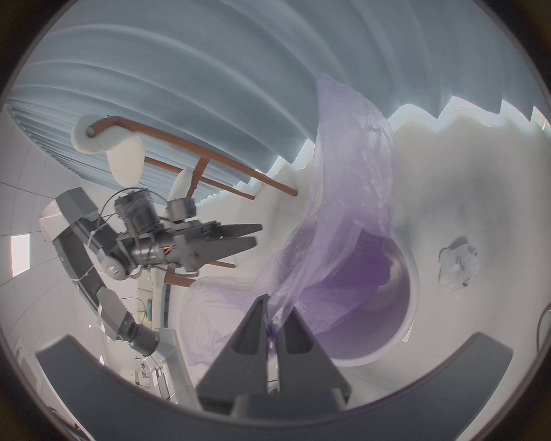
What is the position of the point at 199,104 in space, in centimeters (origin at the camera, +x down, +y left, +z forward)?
(-37.7, 24.3, 37.0)

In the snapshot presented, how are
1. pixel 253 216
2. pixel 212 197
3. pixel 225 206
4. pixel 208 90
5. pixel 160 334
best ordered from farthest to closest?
pixel 212 197 → pixel 225 206 → pixel 253 216 → pixel 208 90 → pixel 160 334

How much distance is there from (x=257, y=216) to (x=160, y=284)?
1.857ft

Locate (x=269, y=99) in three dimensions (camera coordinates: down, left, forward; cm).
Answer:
(-34.6, 1.5, 35.2)

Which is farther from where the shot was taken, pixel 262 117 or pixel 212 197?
pixel 212 197

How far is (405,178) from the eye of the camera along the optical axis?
31.1cm

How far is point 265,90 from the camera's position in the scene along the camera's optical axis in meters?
0.319

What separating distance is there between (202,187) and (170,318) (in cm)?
379.3

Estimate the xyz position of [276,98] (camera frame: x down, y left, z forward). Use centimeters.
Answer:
(-34.2, -0.5, 34.2)

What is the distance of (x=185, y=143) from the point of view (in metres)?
0.351

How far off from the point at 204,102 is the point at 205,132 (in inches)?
7.41

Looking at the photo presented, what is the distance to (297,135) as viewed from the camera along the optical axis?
1.851 feet

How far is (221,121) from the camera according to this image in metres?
0.530

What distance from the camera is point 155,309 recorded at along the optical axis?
108.91 inches

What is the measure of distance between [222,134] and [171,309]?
169.05 inches

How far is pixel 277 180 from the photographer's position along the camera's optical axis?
2.453 feet

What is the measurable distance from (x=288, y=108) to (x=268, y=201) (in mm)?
456

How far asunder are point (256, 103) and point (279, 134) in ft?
0.485

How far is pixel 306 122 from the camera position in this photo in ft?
1.377

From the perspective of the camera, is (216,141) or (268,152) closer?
(216,141)

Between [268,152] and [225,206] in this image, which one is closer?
[268,152]

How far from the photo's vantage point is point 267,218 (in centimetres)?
73.2

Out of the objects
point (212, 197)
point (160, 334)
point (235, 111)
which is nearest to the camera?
point (160, 334)
